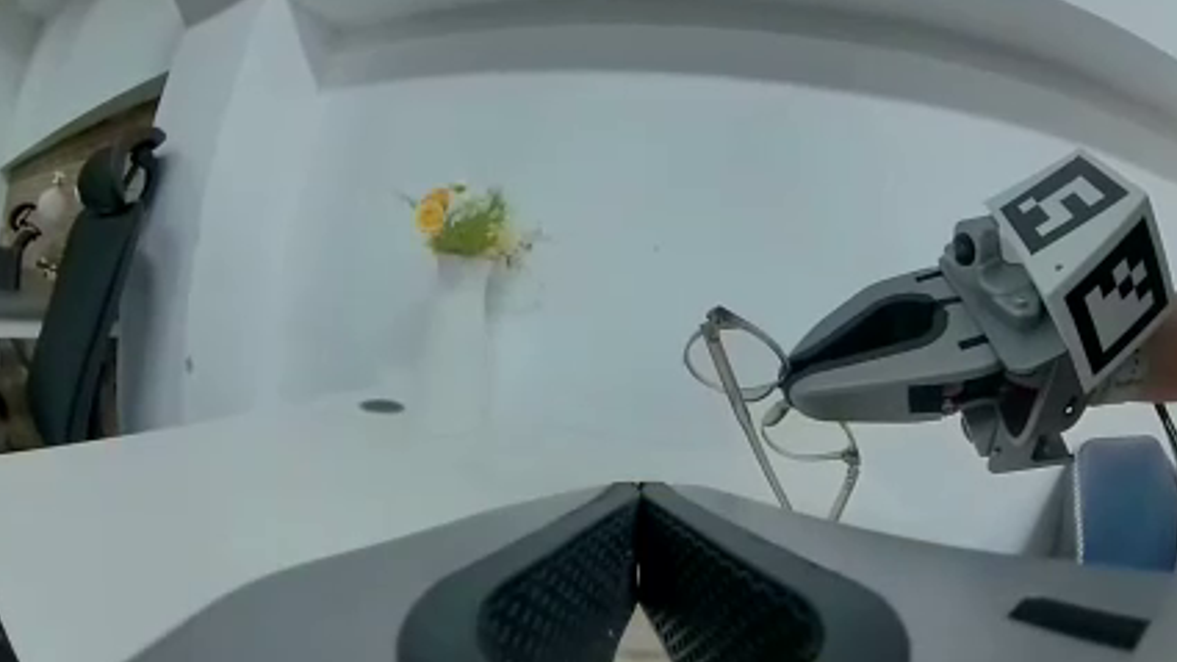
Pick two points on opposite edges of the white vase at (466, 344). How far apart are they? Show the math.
True size ≈ 9.0 cm
Edges: (425, 341), (491, 347)
Size in the image = sqrt((491 - 425)^2 + (347 - 341)^2) = 66 px
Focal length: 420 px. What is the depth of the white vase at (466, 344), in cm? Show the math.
Distance = focal length * true size / size in the image = 420 * 9.0 / 66 = 57.3 cm
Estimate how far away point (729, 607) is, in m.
0.069
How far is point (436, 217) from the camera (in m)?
0.490
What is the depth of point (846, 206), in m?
0.577
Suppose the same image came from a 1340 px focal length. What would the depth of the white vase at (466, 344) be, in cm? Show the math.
Distance = focal length * true size / size in the image = 1340 * 9.0 / 66 = 182.7 cm
